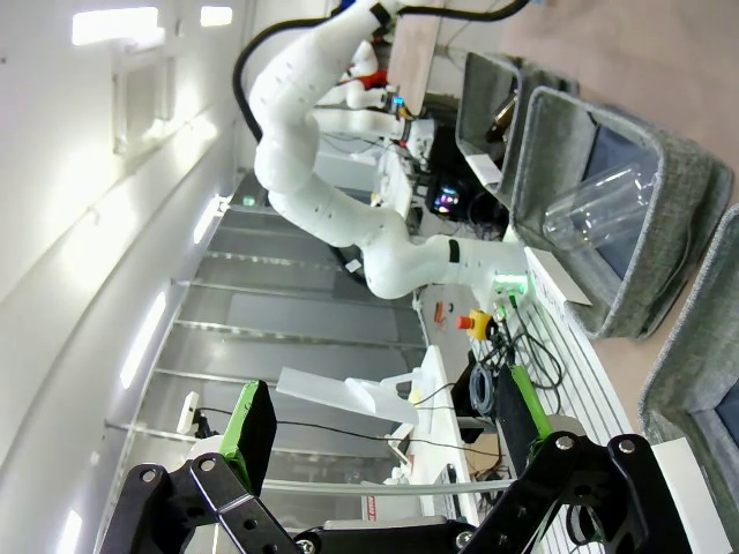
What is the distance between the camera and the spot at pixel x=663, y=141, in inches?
11.2 in.
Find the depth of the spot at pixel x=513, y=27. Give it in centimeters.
77.7 cm.
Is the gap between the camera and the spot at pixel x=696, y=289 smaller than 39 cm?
Yes.
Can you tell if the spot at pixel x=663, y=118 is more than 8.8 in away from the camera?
Yes.
